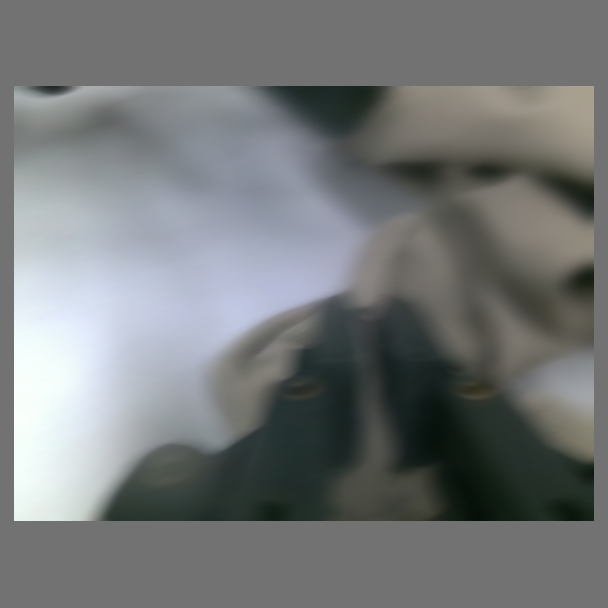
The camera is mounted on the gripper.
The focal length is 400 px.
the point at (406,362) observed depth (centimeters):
7.4
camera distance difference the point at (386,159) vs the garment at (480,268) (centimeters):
4.4
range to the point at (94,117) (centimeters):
19.5
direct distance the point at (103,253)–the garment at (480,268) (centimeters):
13.0
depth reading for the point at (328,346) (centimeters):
8.1
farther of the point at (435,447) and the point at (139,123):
point at (139,123)
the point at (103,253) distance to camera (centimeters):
14.9
